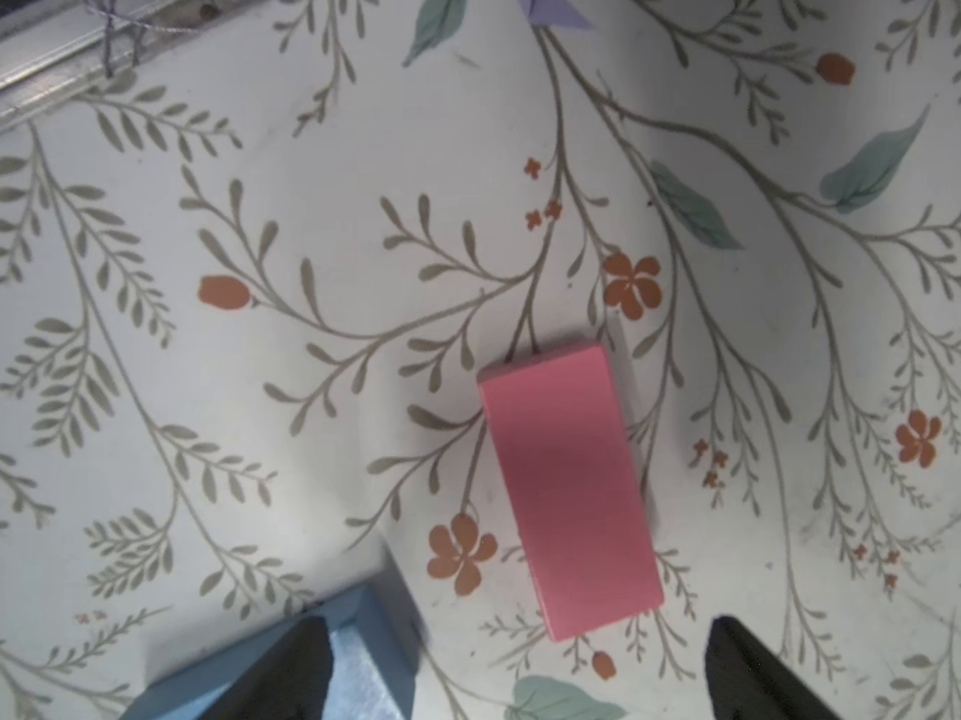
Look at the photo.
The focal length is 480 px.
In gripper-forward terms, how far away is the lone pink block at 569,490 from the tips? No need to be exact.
0.02m.
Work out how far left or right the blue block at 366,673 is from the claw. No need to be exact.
0.03m left.
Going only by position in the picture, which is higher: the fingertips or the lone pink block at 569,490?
The lone pink block at 569,490.
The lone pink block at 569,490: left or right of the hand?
Right.
